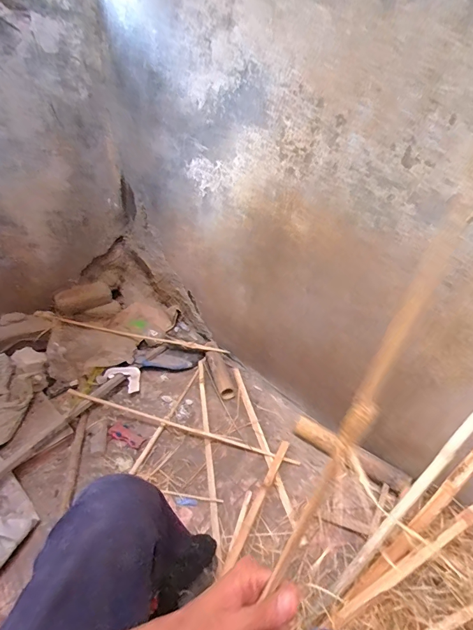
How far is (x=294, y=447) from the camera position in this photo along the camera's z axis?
3.803 ft

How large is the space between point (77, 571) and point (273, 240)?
816 millimetres

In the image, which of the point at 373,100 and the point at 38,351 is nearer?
the point at 373,100

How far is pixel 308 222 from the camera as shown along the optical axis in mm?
918

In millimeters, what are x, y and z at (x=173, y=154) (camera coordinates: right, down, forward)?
(-200, -508, 1168)

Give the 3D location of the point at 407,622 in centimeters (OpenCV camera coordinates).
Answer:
(34.5, 62.1, 74.8)

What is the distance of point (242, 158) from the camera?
979 mm

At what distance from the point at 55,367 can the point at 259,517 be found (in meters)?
0.859

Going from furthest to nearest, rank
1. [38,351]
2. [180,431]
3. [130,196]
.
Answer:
[130,196] → [38,351] → [180,431]

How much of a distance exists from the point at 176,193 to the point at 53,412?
0.799 m

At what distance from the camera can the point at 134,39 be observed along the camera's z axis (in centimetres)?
106.3

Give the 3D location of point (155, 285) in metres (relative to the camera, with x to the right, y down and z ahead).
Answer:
(-0.345, -0.127, 1.585)

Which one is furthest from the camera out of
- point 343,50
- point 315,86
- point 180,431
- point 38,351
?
point 38,351

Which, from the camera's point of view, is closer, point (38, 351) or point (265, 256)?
point (265, 256)

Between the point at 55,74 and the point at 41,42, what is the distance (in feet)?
0.260

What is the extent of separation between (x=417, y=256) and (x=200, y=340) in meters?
0.931

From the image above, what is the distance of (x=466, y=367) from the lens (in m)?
0.794

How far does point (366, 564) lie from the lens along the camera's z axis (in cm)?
74.7

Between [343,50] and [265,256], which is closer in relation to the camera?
[343,50]

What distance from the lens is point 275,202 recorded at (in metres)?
0.962

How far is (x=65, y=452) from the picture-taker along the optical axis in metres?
1.069

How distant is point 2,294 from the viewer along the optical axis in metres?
1.344

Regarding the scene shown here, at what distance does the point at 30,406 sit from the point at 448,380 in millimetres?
1167
